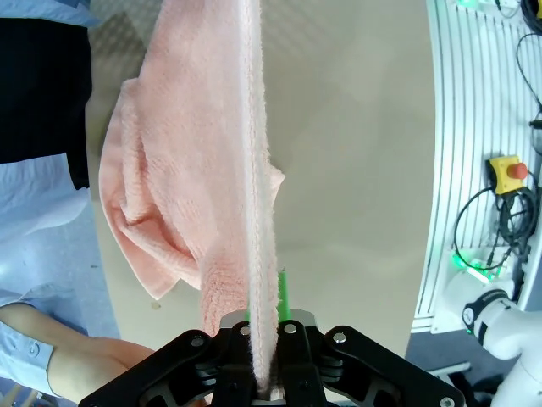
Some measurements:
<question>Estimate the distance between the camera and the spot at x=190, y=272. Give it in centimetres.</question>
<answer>46.8</answer>
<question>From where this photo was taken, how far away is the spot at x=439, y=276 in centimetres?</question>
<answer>66.2</answer>
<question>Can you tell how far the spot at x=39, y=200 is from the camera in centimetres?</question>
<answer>37.6</answer>
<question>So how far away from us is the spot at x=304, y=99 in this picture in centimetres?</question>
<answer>44.1</answer>
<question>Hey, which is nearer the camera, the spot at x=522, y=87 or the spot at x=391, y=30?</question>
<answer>spot at x=391, y=30</answer>
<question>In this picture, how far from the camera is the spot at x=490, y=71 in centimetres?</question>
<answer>53.8</answer>
